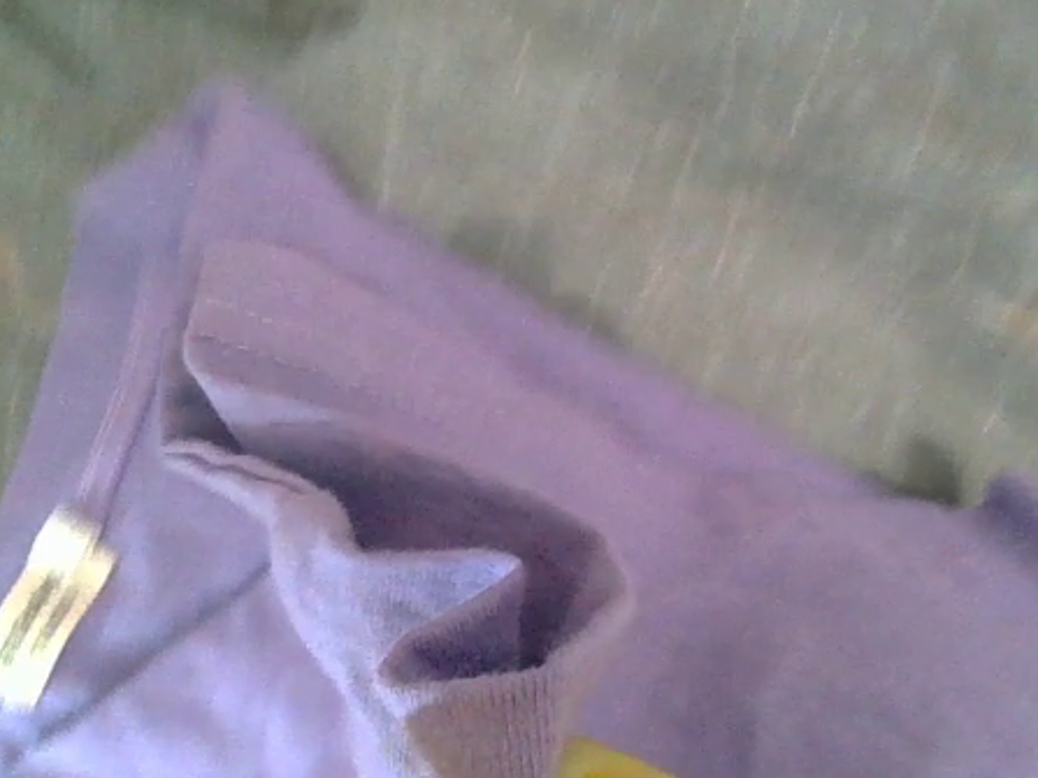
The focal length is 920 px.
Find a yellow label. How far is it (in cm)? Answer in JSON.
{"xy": [63, 572], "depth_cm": 20.2}
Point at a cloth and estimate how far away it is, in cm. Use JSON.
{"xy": [333, 442], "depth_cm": 18.4}
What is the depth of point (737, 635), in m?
0.204
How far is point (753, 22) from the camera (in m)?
0.188
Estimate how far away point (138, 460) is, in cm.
19.8
